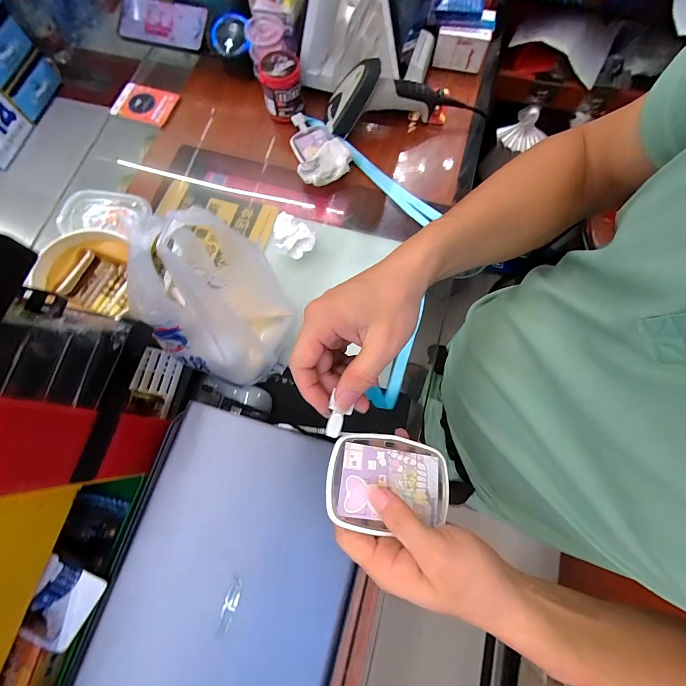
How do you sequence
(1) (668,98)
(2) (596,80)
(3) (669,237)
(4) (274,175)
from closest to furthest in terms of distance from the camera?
(3) (669,237), (1) (668,98), (4) (274,175), (2) (596,80)

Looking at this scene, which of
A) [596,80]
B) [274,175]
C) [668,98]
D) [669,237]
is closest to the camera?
[669,237]

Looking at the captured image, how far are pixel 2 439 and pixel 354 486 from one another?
9.22 inches

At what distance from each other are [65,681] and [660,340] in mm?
564

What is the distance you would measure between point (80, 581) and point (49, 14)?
2645mm

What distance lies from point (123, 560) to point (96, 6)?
285.1 cm

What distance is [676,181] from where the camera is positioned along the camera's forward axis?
0.197 metres

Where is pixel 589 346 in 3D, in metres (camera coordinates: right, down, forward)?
(0.168, 0.003, 0.229)

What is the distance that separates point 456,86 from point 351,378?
679mm

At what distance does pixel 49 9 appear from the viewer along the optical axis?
1701mm

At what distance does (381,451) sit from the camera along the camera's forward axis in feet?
0.919

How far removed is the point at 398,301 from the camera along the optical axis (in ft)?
0.776

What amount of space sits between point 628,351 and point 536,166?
17.9 cm

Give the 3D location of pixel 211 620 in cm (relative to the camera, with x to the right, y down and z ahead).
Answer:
(-13.6, 28.7, 35.0)

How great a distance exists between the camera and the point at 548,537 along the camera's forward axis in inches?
12.29

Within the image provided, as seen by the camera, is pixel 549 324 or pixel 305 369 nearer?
pixel 305 369

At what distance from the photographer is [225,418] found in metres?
0.379

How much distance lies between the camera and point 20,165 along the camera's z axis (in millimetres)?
1679

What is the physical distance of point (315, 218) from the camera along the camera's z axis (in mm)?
619

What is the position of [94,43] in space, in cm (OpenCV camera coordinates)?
(-142.6, -172.3, 194.4)

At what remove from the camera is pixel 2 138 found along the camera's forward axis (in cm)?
158.0

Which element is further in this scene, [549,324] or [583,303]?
[549,324]
